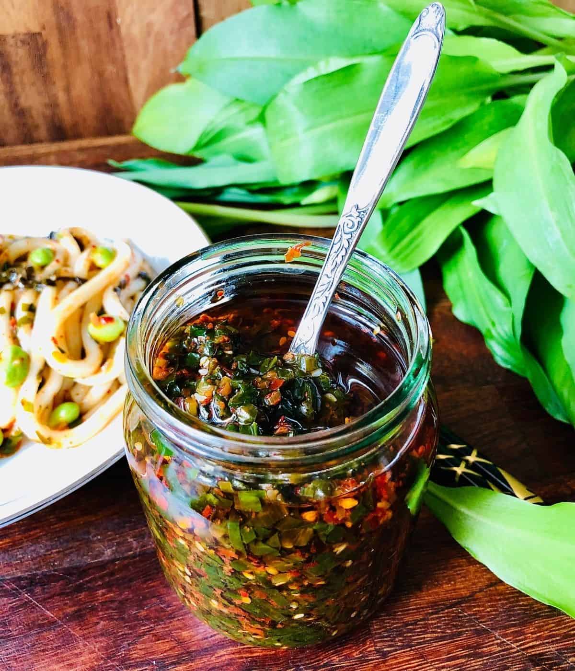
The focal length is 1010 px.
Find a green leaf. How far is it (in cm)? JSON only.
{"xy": [348, 110], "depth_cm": 36.2}
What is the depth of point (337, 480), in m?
0.238
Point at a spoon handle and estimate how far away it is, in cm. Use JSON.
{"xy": [375, 161], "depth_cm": 25.5}
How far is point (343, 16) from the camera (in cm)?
37.9
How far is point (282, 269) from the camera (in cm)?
28.7
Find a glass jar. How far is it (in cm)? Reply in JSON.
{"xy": [281, 490], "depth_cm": 23.5}
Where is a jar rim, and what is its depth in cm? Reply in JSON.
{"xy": [254, 443], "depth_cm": 22.4}
